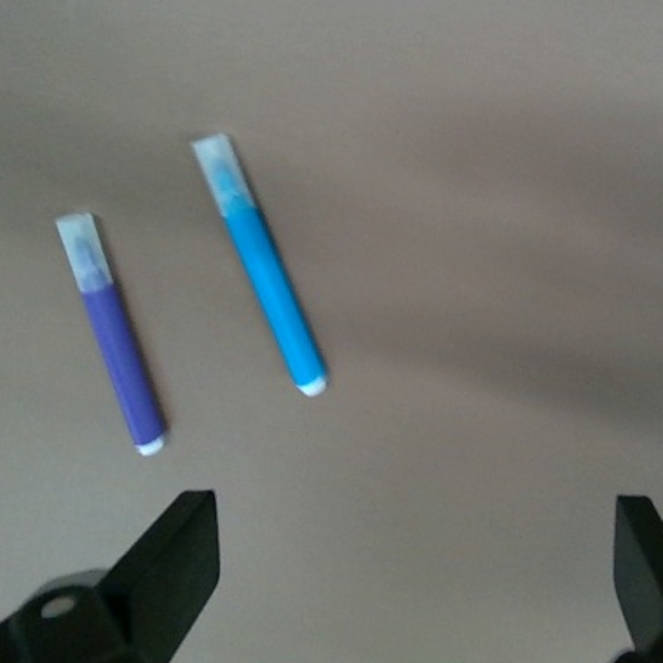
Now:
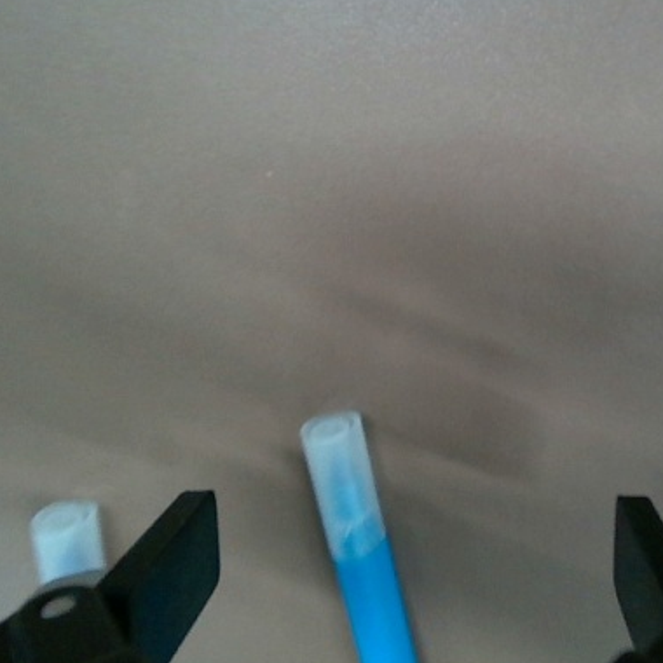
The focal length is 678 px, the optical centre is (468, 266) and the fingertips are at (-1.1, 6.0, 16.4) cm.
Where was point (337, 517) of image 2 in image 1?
[219, 189]
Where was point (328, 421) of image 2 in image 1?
[207, 138]
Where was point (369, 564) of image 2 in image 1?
[244, 219]
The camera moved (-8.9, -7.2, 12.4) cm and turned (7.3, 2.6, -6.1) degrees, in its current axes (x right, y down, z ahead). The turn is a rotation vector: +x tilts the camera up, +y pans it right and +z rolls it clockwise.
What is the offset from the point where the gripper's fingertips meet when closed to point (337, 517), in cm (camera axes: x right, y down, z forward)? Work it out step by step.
Same point in image 1: (219, 189)
Lens distortion: small
Without the rotation = (219, 189) rotated by (-7.3, -2.6, 6.1) degrees = (191, 247)
Shift in y = 247 - 517 = -270 px
Pixels from centre = 247 - 266 = -19 px
Depth = (focal length * move down - pixels from centre * move ahead) / shift = (678 * (-7.2) - (-19) * 12.4) / (-270) = (-4881.6 - (-235.6)) / (-270) = -4646 / (-270) = 17.2 cm
Right of the camera = (x - centre x) * depth / focal length = (337 - 468) * 17.2 / 678 = -3.3 cm
Down from the camera = (y - centre y) * depth / focal length = (517 - 266) * 17.2 / 678 = 6.4 cm
Offset = (right, down, depth) - fingertips = (-3.3, 6.4, 17.2) - (-1.1, 6.0, 16.4) = (-2.2, 0.4, 0.8) cm
Would the fingertips close on that exact spot? maybe
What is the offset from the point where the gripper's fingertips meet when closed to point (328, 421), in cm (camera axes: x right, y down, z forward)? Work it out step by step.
Same point in image 1: (207, 138)
Lens distortion: small
Without the rotation = (207, 138) rotated by (-7.3, -2.6, 6.1) degrees = (187, 196)
Shift in y = 196 - 421 = -225 px
Pixels from centre = 196 - 266 = -70 px
Depth = (focal length * move down - pixels from centre * move ahead) / shift = (678 * (-7.2) - (-70) * 12.4) / (-225) = (-4881.6 - (-868)) / (-225) = -4013.6 / (-225) = 17.8 cm
Right of the camera = (x - centre x) * depth / focal length = (328 - 468) * 17.8 / 678 = -3.7 cm
Down from the camera = (y - centre y) * depth / focal length = (421 - 266) * 17.8 / 678 = 4.1 cm
Offset = (right, down, depth) - fingertips = (-3.7, 4.1, 17.8) - (-1.1, 6.0, 16.4) = (-2.6, -1.9, 1.4) cm
Would the fingertips close on that exact spot? no
